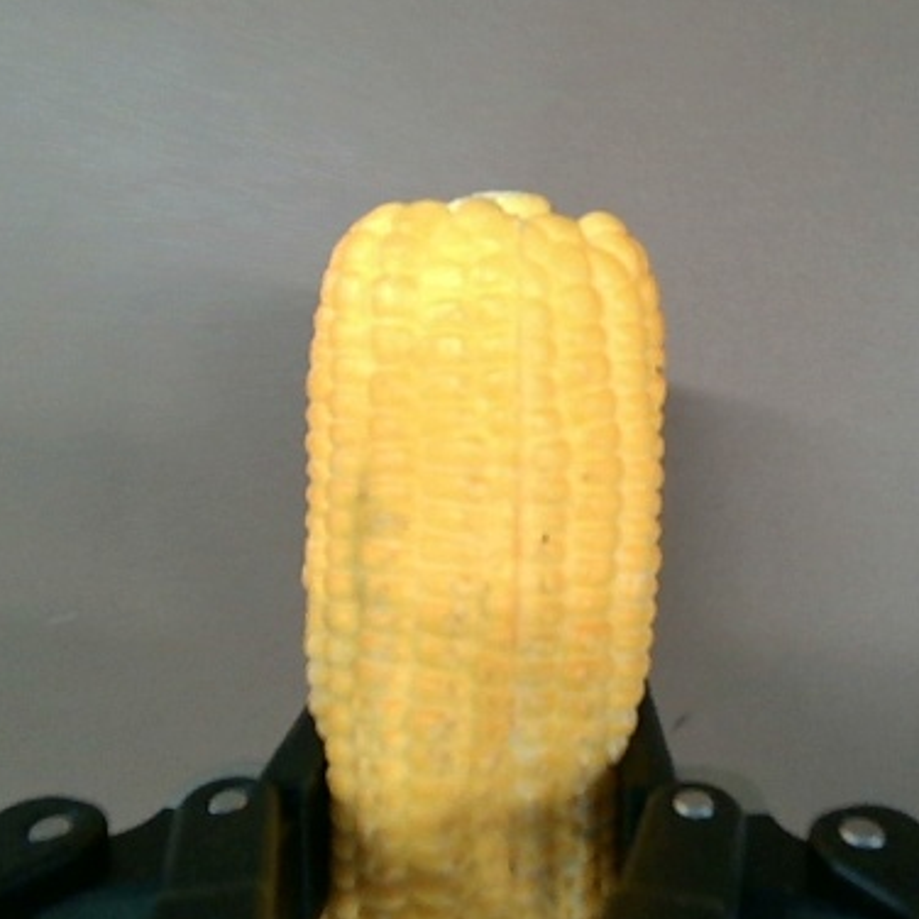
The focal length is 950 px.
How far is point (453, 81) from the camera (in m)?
0.226
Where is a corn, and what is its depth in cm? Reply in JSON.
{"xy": [485, 360], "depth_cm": 12.2}
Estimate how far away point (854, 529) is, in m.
0.221
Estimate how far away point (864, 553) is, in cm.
22.1
